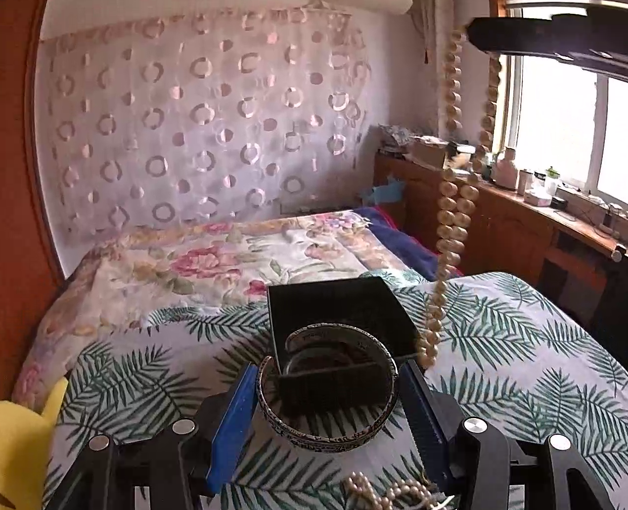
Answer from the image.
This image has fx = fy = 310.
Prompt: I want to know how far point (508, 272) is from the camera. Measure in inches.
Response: 51.2

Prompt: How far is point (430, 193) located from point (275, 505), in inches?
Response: 74.0

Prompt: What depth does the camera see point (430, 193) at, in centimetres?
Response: 178.4

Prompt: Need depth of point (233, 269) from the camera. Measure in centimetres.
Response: 104.2

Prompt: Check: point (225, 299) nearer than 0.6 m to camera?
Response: no

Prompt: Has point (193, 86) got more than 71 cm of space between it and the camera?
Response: yes

